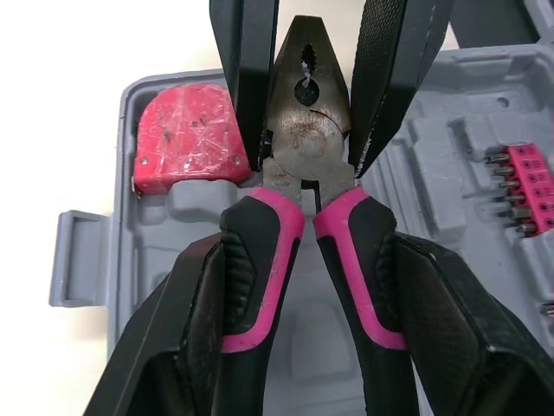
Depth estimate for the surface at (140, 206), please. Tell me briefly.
Relative to the camera, the surface at (140, 206) sits at a depth of 16.7 cm.
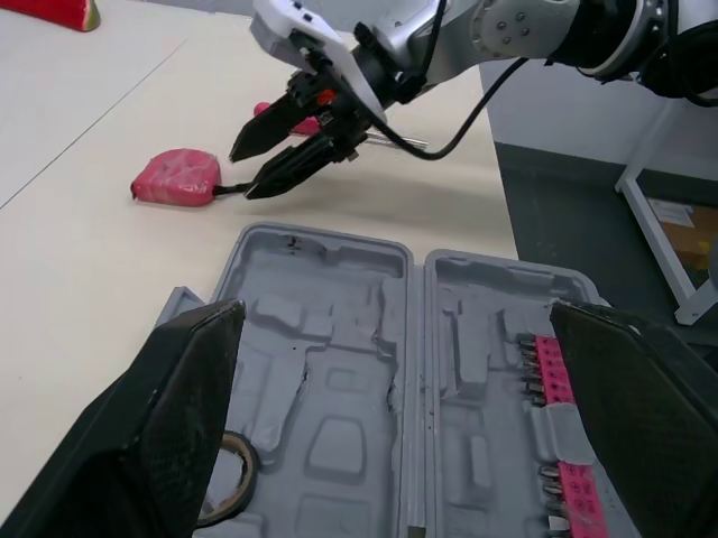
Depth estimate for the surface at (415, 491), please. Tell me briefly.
Relative to the camera, the surface at (415, 491) sits at a depth of 19.8 cm.
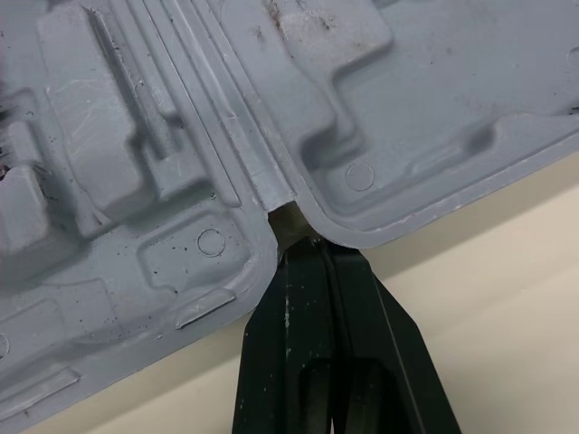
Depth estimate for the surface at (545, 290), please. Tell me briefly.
Relative to the camera, the surface at (545, 290) sits at a depth of 10.0 cm.
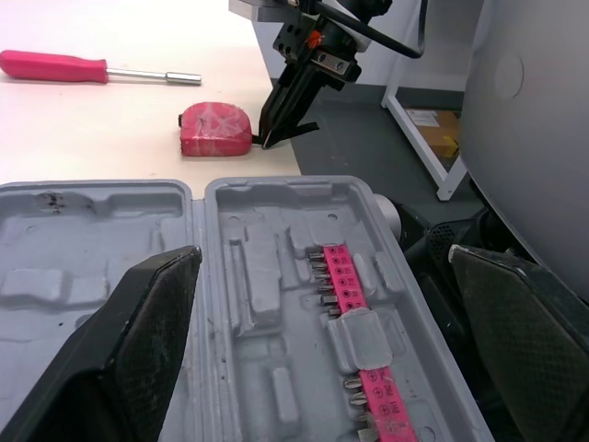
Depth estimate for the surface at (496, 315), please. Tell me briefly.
Relative to the camera, the surface at (496, 315) sits at a depth of 7.9 cm.
